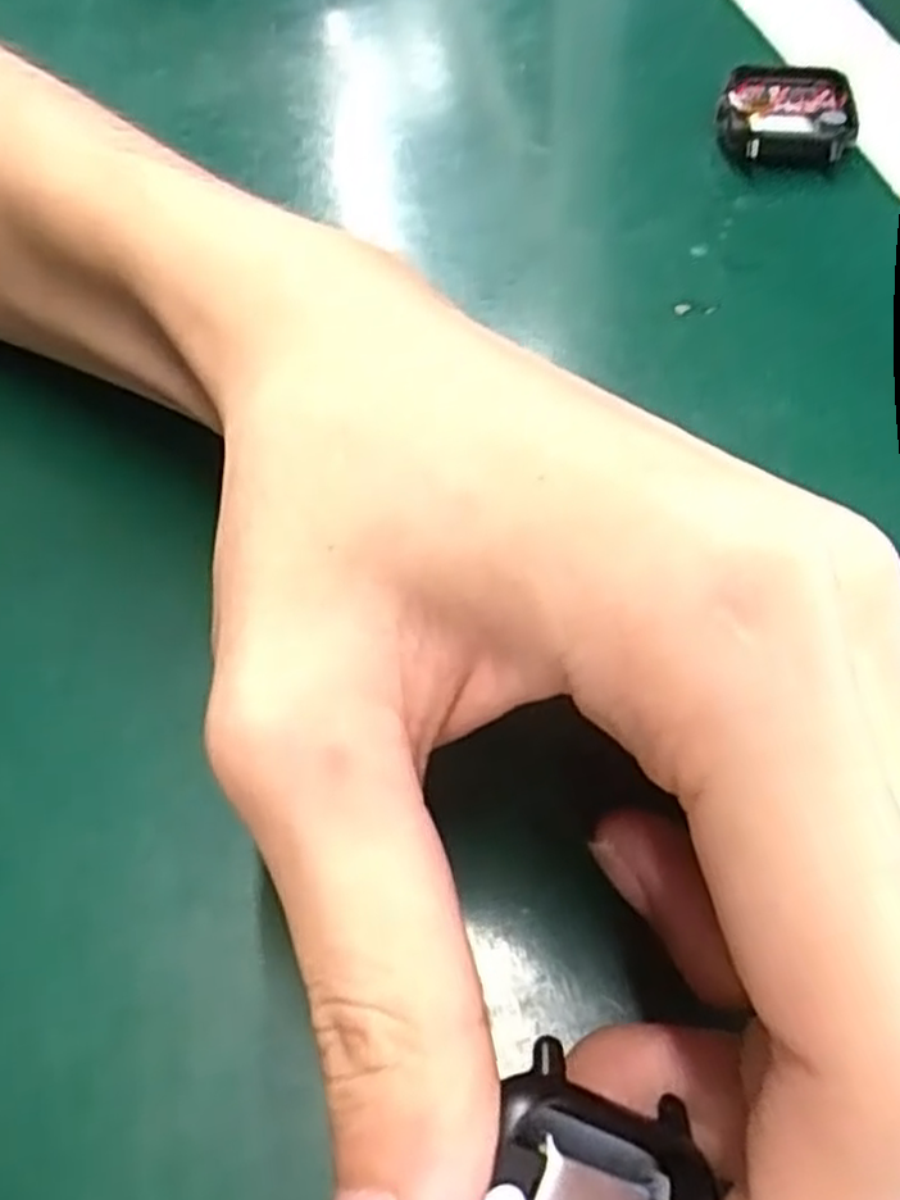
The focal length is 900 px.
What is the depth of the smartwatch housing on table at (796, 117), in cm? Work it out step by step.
Endpoints: (715, 117), (858, 117)
True span ≈ 4.3 cm
Apparent span = 858 − 715 = 143 px
Distance from the camera = focal length × true span / apparent span = 900 × 4.3 / 143 = 27.1 cm
